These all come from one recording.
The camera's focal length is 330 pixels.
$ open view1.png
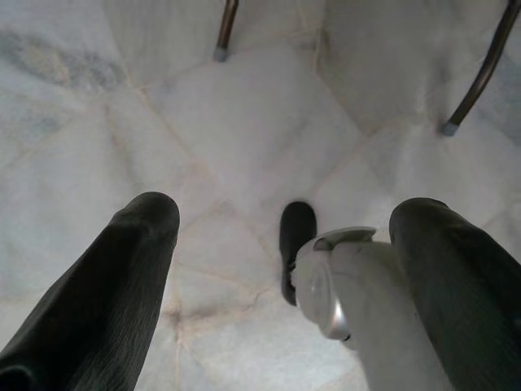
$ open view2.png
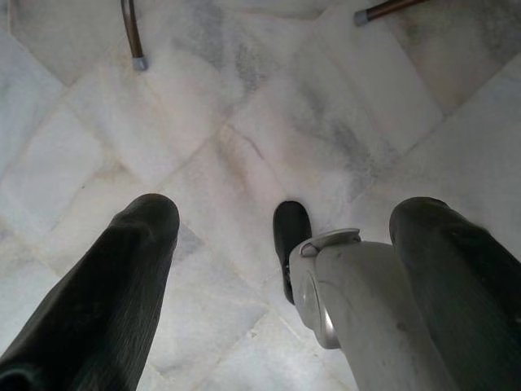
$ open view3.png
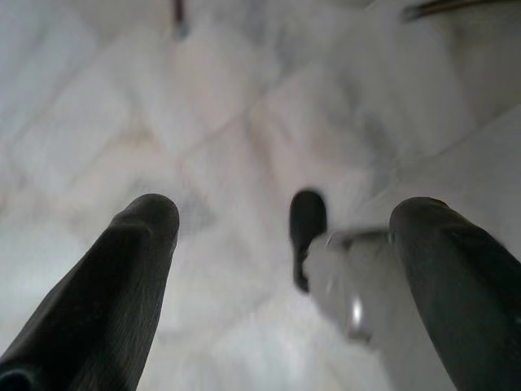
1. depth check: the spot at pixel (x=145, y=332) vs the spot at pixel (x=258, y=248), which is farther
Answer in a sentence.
Between the spot at pixel (x=145, y=332) and the spot at pixel (x=258, y=248), the one lying at greater depth is the spot at pixel (x=258, y=248).
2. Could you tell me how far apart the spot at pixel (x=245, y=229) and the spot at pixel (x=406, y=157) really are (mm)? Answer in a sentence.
In the real scene, the spot at pixel (x=245, y=229) and the spot at pixel (x=406, y=157) are separated by 301 millimetres, point to point.
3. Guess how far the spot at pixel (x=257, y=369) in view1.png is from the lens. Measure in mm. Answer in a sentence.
Looking through the camera, the spot at pixel (x=257, y=369) in view1.png is about 552 millimetres away.
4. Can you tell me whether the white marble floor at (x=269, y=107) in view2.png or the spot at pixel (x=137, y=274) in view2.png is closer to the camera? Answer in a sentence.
Comparing the white marble floor at (x=269, y=107) in view2.png with the spot at pixel (x=137, y=274) in view2.png, the nearer to the camera is the spot at pixel (x=137, y=274) in view2.png.
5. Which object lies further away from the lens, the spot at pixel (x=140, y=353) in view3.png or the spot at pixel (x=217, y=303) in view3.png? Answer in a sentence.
Of the spot at pixel (x=140, y=353) in view3.png and the spot at pixel (x=217, y=303) in view3.png, the one with the larger depth is the spot at pixel (x=217, y=303) in view3.png.
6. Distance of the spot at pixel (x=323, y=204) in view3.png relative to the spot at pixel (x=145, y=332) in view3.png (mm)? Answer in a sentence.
The spot at pixel (x=323, y=204) in view3.png lies at a distance from the spot at pixel (x=145, y=332) in view3.png of about 502 millimetres.
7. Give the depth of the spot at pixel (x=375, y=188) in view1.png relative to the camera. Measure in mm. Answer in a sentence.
Looking through the camera, the spot at pixel (x=375, y=188) in view1.png is about 566 millimetres away.
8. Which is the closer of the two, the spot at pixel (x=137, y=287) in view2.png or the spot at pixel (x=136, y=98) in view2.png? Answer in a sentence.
Of the spot at pixel (x=137, y=287) in view2.png and the spot at pixel (x=136, y=98) in view2.png, nearest the camera position is the spot at pixel (x=137, y=287) in view2.png.
